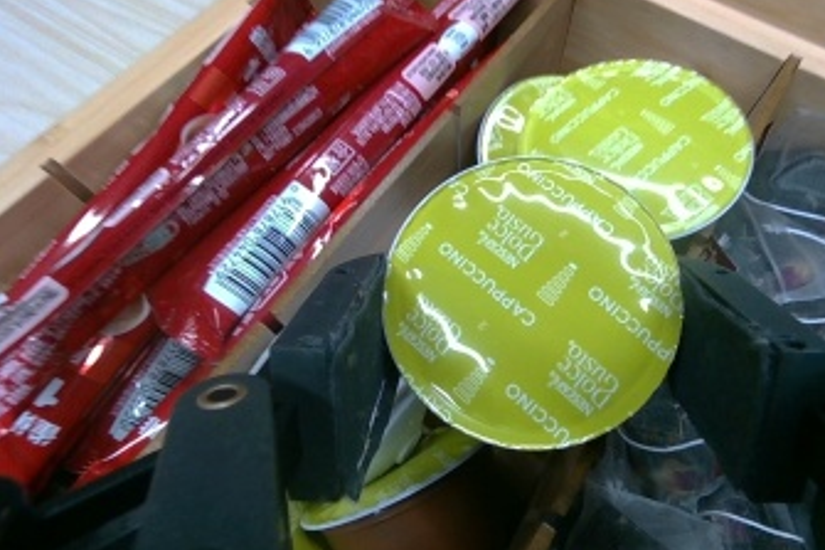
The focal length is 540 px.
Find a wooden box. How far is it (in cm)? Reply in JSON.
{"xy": [717, 18], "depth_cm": 15.7}
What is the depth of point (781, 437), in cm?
7.0
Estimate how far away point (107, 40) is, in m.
0.25
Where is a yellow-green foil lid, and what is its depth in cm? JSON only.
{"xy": [533, 309], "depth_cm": 8.7}
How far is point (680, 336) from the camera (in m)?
0.09
